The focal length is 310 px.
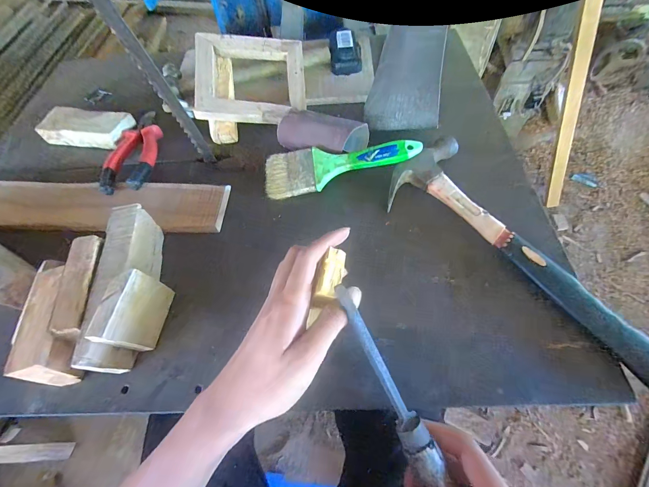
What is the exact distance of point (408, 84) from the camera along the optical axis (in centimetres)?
42.0

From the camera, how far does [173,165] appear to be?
43.5cm

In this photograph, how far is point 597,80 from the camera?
4.657ft

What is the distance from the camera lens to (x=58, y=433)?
3.237 ft

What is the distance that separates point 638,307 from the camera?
3.422 feet

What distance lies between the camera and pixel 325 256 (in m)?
0.259

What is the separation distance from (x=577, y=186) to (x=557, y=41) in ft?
2.020

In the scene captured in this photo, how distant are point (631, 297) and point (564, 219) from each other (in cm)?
34.4

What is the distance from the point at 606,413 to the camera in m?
0.898

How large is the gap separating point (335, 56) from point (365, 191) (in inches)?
11.15

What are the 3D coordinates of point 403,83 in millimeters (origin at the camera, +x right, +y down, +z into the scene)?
(109, -221, 425)

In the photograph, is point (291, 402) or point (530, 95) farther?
point (530, 95)

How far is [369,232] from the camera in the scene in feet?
1.241

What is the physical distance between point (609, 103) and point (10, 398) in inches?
85.61

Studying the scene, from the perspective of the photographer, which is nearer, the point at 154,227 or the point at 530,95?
the point at 154,227

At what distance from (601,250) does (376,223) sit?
1.283m

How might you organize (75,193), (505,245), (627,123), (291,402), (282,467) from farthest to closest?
(627,123)
(282,467)
(75,193)
(505,245)
(291,402)

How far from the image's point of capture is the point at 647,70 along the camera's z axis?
1.420m

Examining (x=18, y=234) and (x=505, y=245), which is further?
(x=18, y=234)

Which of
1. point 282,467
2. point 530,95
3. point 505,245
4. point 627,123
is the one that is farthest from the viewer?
point 627,123

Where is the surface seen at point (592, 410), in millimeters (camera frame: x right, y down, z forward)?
(792, 493, 909)

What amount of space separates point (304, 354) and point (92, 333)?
174 millimetres

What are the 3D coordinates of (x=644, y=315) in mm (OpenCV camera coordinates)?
(1056, 238, 1015)
